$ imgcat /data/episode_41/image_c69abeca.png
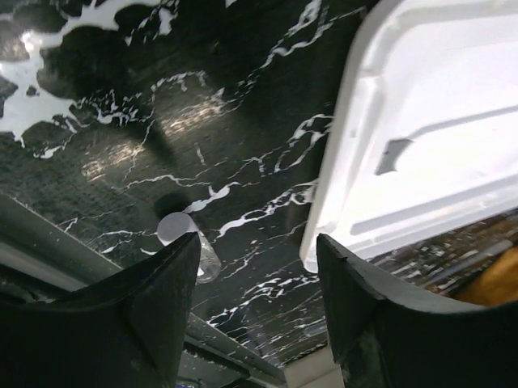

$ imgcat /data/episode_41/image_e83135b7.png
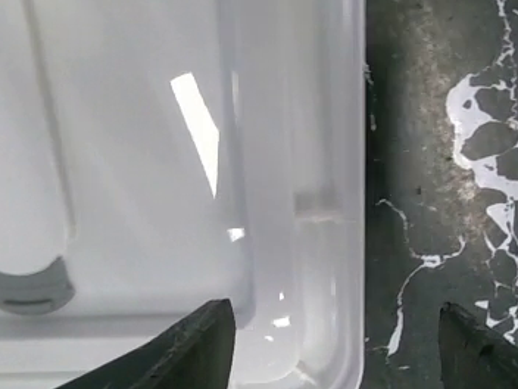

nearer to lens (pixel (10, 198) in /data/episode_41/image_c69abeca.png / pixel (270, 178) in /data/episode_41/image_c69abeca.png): Pixel (10, 198) in /data/episode_41/image_c69abeca.png
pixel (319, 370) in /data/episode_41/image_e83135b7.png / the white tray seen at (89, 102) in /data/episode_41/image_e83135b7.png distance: 0.11 meters
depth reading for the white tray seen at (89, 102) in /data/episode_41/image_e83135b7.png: 0.18 meters
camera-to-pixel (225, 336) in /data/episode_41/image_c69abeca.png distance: 0.37 meters
